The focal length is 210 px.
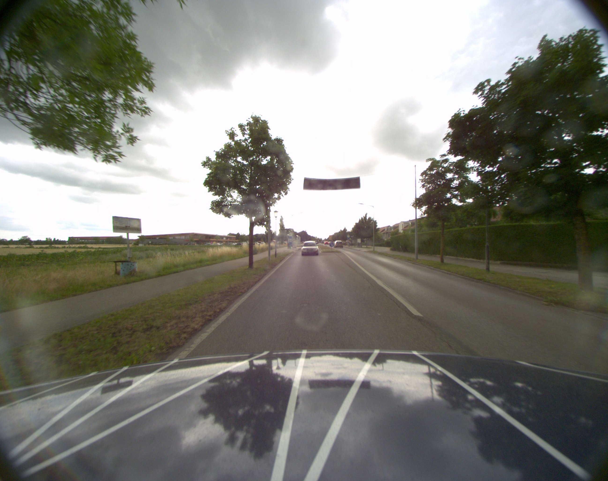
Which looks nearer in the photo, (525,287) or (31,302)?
(31,302)

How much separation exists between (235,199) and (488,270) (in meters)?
13.5

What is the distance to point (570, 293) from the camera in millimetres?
5700

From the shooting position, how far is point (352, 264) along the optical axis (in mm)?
14303

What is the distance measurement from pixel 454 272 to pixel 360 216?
117 feet

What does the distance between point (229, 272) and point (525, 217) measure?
11.9 metres

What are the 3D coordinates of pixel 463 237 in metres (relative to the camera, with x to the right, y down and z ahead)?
(10.91, -0.18, 14.65)

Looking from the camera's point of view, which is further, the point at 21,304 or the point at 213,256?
the point at 213,256

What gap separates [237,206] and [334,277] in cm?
643

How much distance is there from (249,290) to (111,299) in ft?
13.8

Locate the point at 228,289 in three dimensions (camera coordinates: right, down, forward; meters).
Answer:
(-2.61, 1.68, 7.34)

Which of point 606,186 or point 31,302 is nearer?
point 606,186

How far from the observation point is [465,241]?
14.4m

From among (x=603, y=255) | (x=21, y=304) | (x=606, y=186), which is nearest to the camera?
(x=606, y=186)

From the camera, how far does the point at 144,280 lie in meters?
9.44

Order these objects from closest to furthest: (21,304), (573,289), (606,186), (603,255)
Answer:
(606,186) → (21,304) → (573,289) → (603,255)

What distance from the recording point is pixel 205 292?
704 centimetres

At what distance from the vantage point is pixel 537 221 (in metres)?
7.00

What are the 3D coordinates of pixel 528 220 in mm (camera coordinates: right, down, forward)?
(7068, -635, 6751)

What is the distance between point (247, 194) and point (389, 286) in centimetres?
708

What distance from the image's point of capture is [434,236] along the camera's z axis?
18.0 metres

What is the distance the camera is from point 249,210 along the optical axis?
11.2 meters

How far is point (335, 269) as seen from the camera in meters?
11.7
